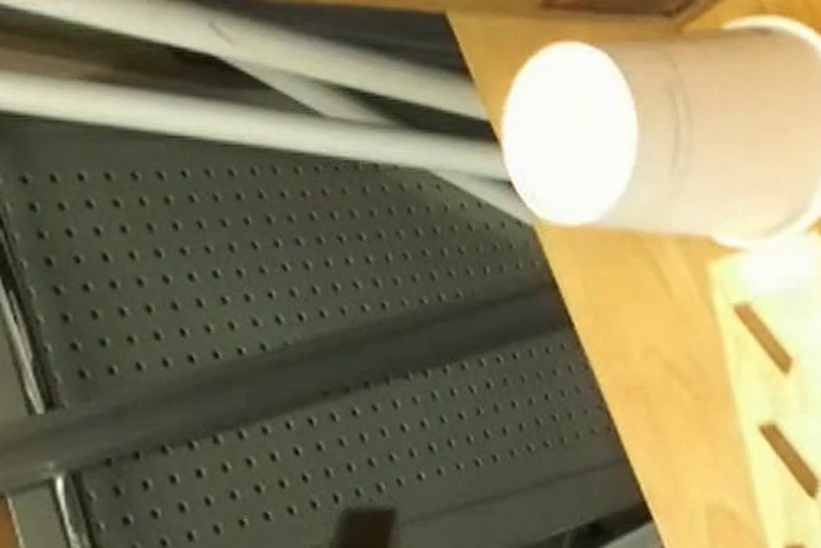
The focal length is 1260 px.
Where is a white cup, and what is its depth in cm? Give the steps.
Pixel: (684, 133)
Edges: (666, 38), (692, 233)
Span in pixels = sqrt((692 - 666)**2 + (233 - 38)**2) = 197 px
Real span ~ 6.5 cm
Distance from the camera = focal length * real span / span in pixels = 1260 * 6.5 / 197 = 41.6 cm
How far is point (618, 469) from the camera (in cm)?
141.6
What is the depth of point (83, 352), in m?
1.02
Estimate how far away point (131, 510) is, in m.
1.01
